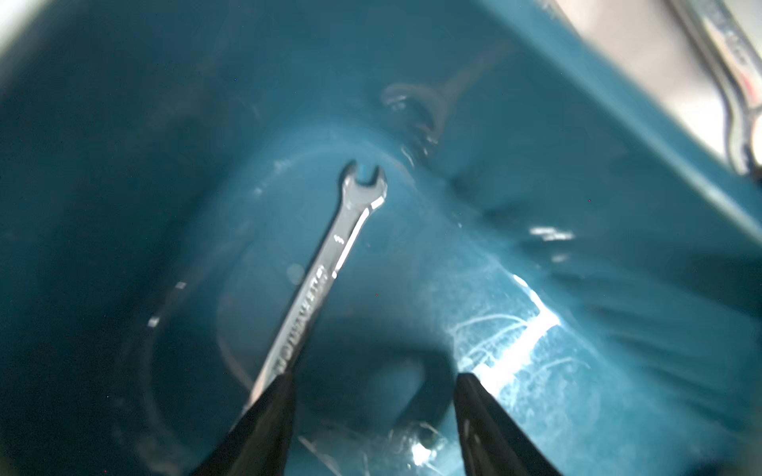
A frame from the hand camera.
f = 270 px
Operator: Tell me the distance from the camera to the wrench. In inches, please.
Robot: 3.7
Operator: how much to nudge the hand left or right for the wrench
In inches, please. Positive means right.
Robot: -0.2
